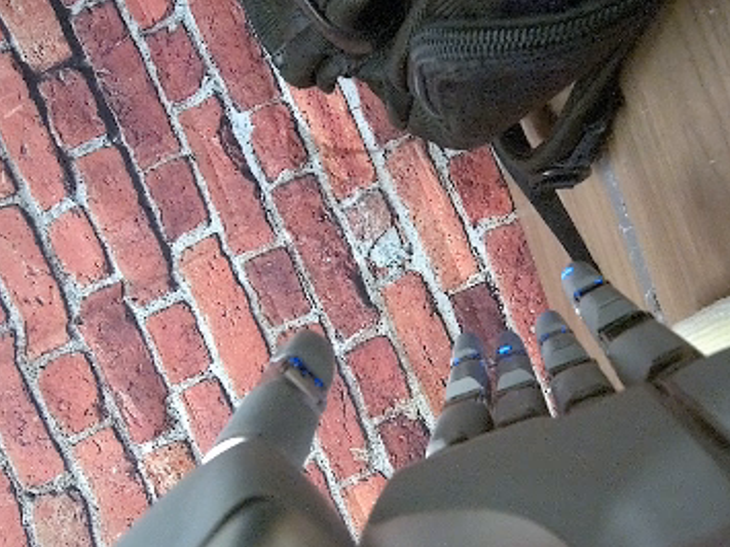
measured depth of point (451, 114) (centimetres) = 17
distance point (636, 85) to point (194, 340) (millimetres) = 542
